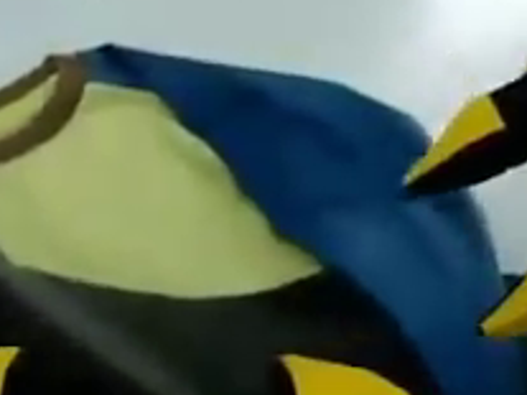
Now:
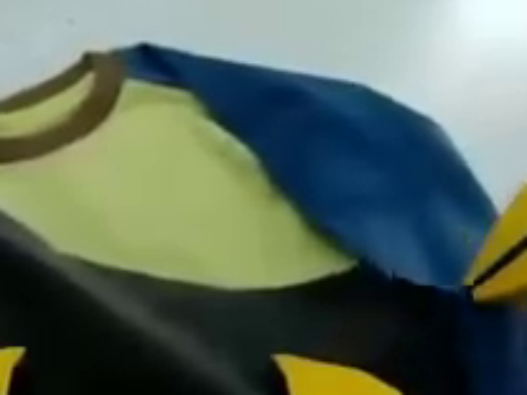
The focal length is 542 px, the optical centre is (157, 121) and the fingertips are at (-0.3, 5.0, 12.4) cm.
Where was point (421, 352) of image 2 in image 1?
[398, 357]
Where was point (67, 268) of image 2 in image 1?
[26, 281]
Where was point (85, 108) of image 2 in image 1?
[46, 113]
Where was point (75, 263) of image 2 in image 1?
[34, 276]
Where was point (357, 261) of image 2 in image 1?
[326, 264]
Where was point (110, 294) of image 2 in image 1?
[70, 307]
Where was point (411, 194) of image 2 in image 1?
[382, 192]
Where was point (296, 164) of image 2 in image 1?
[263, 165]
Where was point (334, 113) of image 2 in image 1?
[304, 111]
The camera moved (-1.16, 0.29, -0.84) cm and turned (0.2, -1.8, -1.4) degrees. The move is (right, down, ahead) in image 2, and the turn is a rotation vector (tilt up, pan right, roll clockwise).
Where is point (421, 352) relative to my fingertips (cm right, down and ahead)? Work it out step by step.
In image 1: (398, 357)
Lens distortion: too large to triangulate
Depth by eye ≈ 18.7 cm
Right of the camera ≈ 10.8 cm
Down from the camera ≈ 9.4 cm
Offset = (right, down, depth) - fingertips = (10.8, 9.4, 18.7) - (-0.3, 5.0, 12.4) = (11.1, 4.4, 6.3) cm
Between the fingers? no
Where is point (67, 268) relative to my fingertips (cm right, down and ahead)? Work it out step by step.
In image 1: (26, 281)
Lens distortion: too large to triangulate
Depth by eye ≈ 20.7 cm
Right of the camera ≈ -3.6 cm
Down from the camera ≈ 5.9 cm
Offset = (right, down, depth) - fingertips = (-3.6, 5.9, 20.7) - (-0.3, 5.0, 12.4) = (-3.3, 0.9, 8.3) cm
Between the fingers? no
